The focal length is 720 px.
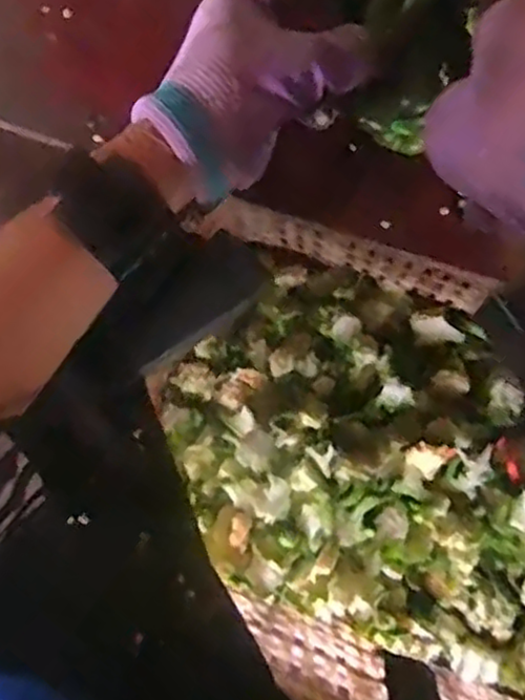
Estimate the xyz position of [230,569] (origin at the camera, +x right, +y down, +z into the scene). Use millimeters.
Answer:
(-28, 189, 670)

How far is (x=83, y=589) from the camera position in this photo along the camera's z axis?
35.9 centimetres

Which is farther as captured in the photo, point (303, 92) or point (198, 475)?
point (198, 475)

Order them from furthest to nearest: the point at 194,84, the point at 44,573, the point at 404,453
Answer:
1. the point at 404,453
2. the point at 44,573
3. the point at 194,84

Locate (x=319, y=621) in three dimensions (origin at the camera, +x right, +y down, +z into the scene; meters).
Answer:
(0.050, 0.232, 0.670)

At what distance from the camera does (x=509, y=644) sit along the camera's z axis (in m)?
0.677

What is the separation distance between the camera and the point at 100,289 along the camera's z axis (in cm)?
28.5

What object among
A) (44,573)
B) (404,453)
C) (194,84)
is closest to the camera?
(194,84)

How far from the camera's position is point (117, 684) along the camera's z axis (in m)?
0.354

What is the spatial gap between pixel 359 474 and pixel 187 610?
0.290 meters

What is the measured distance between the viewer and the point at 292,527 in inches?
26.48

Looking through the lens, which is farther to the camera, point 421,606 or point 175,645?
point 421,606

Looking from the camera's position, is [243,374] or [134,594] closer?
[134,594]

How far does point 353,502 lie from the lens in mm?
645

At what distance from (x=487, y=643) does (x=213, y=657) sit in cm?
39.4

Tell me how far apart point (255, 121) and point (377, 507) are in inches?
17.51

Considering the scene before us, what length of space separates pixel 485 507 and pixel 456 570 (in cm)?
6.1

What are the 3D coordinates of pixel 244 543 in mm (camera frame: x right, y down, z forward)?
(-16, 166, 666)

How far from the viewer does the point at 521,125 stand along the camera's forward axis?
7.28 inches

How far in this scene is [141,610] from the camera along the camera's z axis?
14.40 inches

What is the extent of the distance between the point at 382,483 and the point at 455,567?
0.098 m

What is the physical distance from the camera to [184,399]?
69.7cm
